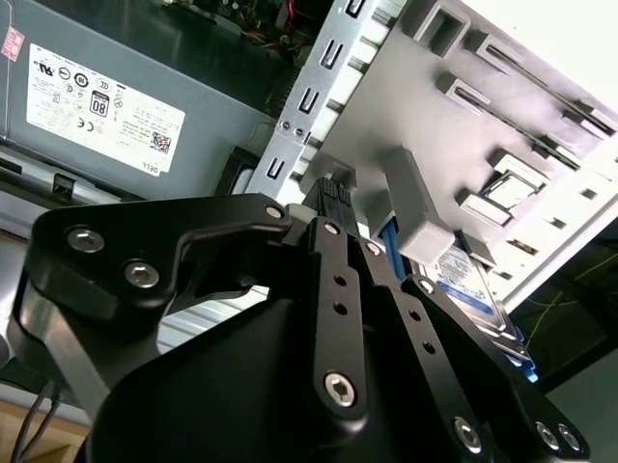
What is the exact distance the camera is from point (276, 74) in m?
0.264

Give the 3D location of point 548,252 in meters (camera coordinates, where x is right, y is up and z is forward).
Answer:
(0.267, -0.025, 0.419)

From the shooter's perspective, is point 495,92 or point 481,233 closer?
point 495,92

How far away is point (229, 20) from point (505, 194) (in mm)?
292

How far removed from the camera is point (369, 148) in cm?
35.9

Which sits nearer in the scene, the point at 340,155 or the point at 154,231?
the point at 154,231

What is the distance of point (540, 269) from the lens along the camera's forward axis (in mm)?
432

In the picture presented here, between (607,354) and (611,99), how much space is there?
1746 millimetres

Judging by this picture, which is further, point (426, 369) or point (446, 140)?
point (446, 140)

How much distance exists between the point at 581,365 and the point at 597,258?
1.952 ft

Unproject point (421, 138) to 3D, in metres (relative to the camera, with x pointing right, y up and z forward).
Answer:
(0.104, 0.084, 0.351)

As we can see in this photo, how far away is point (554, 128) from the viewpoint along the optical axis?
1.107 ft

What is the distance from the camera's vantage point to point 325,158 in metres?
0.366

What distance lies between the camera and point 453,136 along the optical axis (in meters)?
0.347

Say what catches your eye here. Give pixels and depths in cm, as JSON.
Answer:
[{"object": "white label", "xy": [471, 280], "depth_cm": 33.6}]

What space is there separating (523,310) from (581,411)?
577mm

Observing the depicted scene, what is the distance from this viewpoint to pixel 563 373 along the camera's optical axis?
1700 mm

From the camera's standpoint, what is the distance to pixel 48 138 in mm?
206
